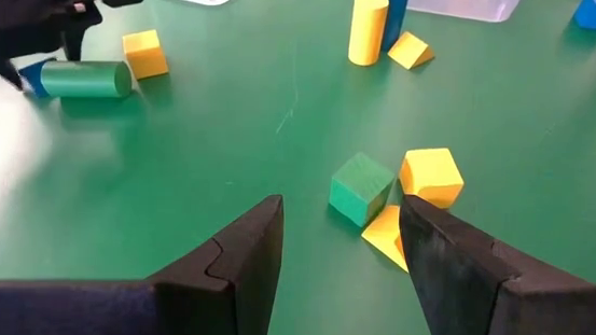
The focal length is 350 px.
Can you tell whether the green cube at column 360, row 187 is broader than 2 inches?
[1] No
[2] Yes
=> 1
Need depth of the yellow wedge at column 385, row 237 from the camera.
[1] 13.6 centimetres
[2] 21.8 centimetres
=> 2
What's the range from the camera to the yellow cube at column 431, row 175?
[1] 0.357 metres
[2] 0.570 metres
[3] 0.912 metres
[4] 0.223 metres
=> 4
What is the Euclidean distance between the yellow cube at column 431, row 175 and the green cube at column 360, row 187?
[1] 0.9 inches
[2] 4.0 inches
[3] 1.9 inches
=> 3
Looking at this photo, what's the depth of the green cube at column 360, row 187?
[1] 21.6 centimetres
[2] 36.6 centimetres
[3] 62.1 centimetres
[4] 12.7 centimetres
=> 1
